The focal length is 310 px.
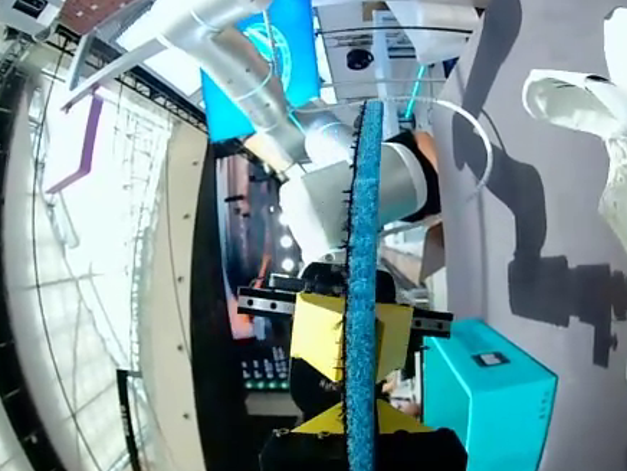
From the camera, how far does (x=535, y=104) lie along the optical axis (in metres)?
0.121

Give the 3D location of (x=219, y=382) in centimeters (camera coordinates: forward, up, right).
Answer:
(543.9, -283.8, -201.2)

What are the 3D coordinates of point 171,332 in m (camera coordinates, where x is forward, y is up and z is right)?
(5.147, -1.686, -2.759)

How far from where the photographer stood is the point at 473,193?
24.80 inches

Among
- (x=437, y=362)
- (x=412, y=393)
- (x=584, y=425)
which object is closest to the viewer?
(x=584, y=425)

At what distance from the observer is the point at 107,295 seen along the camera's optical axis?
4550 mm

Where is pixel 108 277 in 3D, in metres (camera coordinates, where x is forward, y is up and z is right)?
(4.583, -0.559, -3.760)

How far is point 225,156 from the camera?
259.20 inches

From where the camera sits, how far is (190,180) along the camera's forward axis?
19.054 ft

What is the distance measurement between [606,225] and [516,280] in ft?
0.823

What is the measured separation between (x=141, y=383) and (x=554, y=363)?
6.373 metres

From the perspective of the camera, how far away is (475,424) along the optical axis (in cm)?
29.9

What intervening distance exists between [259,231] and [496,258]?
20.083 feet

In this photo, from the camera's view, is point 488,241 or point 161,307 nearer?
point 488,241

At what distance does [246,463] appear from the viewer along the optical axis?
5090 mm

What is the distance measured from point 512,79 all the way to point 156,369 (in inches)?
247.77

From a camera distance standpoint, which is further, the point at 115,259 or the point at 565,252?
the point at 115,259

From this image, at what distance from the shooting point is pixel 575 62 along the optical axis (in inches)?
8.26

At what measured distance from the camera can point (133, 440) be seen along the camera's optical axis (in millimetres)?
4243

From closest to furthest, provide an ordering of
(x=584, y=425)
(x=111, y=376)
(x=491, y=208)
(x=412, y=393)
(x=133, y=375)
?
(x=584, y=425)
(x=491, y=208)
(x=412, y=393)
(x=111, y=376)
(x=133, y=375)

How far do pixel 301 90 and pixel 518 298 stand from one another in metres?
1.439

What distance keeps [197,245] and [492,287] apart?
20.063 ft

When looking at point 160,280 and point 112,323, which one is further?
point 160,280
